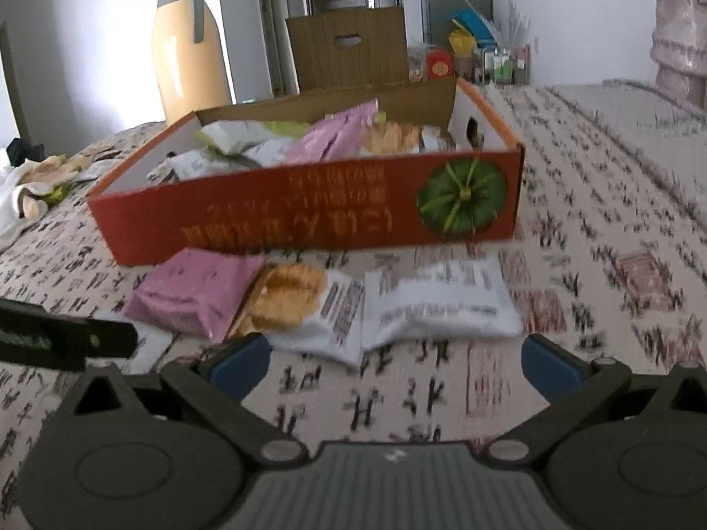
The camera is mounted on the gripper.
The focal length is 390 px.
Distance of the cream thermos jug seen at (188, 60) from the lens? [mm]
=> 549 millimeters from the camera.
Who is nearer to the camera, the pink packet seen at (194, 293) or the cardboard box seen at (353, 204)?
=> Pretty sure it's the pink packet.
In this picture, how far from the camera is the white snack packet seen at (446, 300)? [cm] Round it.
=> Around 20 centimeters.
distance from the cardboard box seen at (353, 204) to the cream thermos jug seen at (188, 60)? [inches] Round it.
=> About 21 inches.
